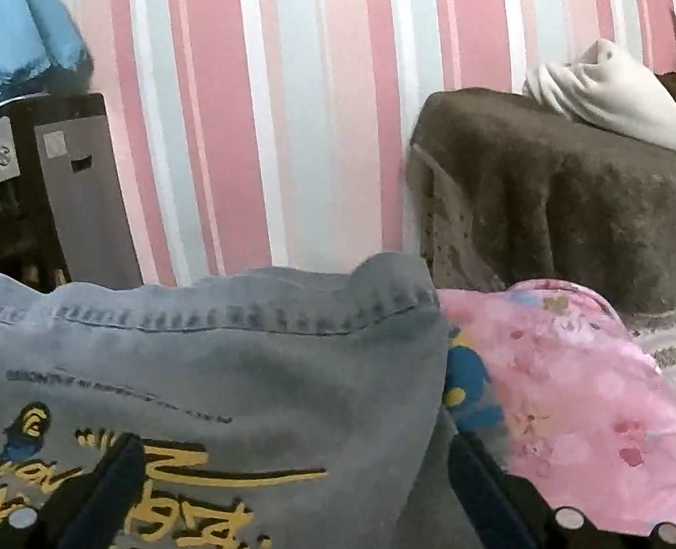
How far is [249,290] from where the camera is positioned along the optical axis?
0.253 metres

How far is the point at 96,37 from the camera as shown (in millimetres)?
665

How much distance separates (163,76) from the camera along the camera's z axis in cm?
72.0

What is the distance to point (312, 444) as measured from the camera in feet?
0.585

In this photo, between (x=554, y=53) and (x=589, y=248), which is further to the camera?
(x=554, y=53)

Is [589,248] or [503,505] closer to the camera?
[503,505]

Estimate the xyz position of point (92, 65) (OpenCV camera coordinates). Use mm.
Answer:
(-519, -482, 691)

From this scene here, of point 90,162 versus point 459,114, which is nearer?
point 459,114

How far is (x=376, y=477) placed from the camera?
0.515ft

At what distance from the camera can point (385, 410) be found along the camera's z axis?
18.7 cm

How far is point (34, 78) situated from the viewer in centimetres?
52.6

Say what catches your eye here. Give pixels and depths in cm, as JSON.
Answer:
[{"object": "white garment", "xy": [604, 89], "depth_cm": 44.0}, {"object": "pink sheet", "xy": [611, 414], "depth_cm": 21.6}]

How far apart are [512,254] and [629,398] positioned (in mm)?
210

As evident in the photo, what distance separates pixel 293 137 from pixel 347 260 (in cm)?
29.0

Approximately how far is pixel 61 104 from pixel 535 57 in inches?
36.85

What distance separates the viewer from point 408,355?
211 millimetres

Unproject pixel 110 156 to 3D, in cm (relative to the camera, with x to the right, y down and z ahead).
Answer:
(-49.3, -27.5, 77.2)

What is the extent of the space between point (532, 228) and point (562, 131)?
157mm
